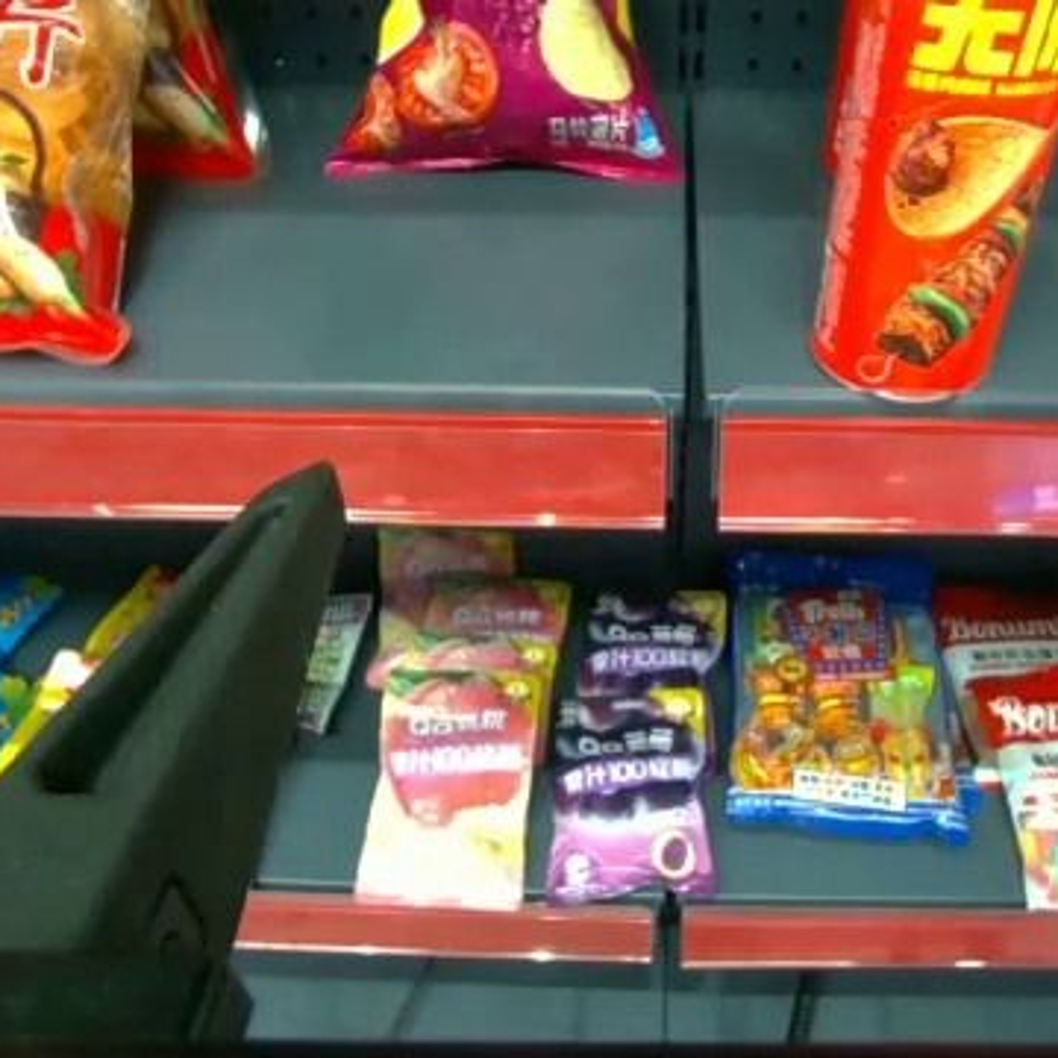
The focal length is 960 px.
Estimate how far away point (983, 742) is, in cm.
67.5
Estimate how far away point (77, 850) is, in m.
0.070
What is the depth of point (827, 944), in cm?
62.7
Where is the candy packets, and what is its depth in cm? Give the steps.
Location: (853, 692)
Edge pixels: (740, 693), (948, 700)
Span in pixels = sqrt((948 - 740)^2 + (700 - 693)^2) = 208 px
True span: about 15.1 cm
Depth = focal length * true span / span in pixels = 960 * 15.1 / 208 = 69.7 cm
